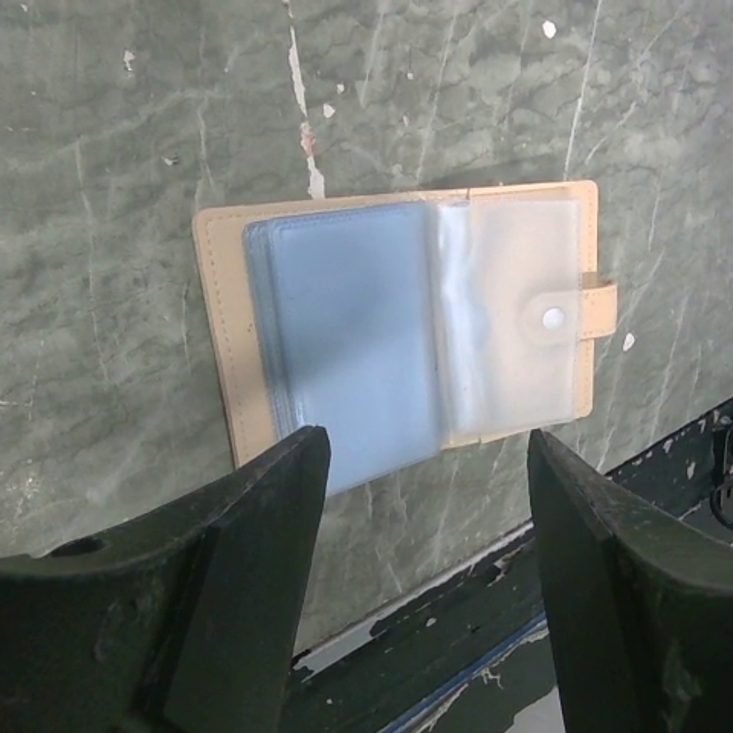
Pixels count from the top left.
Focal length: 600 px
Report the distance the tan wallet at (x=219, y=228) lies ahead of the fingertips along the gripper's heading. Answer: 2.6 inches
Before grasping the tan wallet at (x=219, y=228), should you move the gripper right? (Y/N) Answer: N
